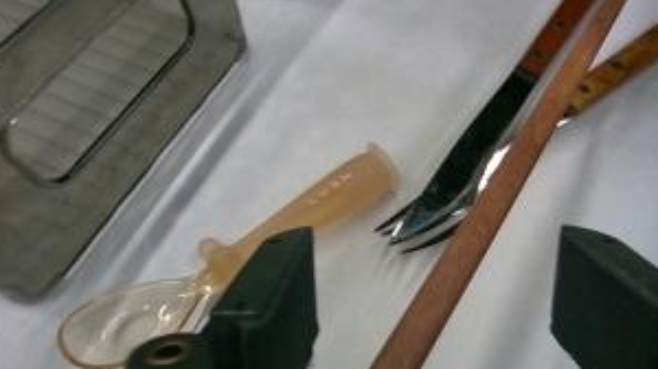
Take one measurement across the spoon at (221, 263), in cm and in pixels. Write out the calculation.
Actual size ≈ 13.5 cm
Opposite edges: (67, 355), (391, 163)
Size in the image = √((391 − 67)² + (355 − 163)²) = 377 px
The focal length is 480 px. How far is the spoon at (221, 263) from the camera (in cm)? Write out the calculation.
Depth = focal length × actual size ÷ size in the image = 480 × 13.5 ÷ 377 = 17.2 cm
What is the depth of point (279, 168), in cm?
20.4
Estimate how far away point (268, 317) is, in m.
0.070
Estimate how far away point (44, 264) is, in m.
0.165
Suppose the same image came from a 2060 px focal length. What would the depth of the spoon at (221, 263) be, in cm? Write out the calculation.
Depth = focal length × actual size ÷ size in the image = 2060 × 13.5 ÷ 377 = 73.8 cm
